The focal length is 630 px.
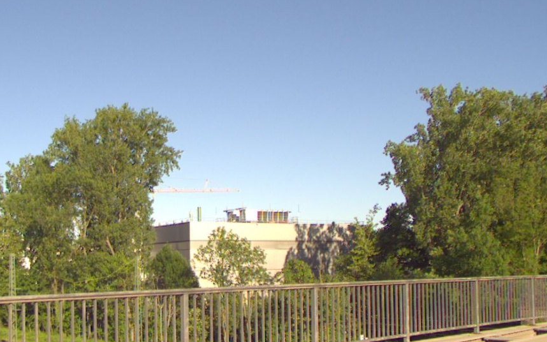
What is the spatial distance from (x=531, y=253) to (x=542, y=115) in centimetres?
2772

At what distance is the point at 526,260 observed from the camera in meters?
66.5

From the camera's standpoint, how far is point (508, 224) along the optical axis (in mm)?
72161

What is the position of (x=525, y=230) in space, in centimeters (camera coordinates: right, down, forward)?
(2275, 568, 6539)

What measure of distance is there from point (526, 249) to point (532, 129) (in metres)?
22.3

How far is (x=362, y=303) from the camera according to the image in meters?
9.67

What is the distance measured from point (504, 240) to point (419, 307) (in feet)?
191

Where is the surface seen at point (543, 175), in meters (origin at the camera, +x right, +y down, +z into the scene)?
(25.33, 0.82, 69.03)

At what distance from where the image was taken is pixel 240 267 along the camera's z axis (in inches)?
2706

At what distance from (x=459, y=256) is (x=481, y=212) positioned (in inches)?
233

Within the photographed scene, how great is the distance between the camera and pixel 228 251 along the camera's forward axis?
69995 millimetres

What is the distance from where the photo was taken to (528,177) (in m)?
77.6

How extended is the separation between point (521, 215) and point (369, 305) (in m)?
59.8

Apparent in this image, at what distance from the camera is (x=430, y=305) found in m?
11.3

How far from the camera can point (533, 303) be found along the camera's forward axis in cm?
1432

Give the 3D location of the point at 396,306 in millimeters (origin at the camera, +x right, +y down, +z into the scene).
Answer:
(1850, 2057, 10378)

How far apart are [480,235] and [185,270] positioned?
3332 centimetres

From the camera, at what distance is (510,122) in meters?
89.2
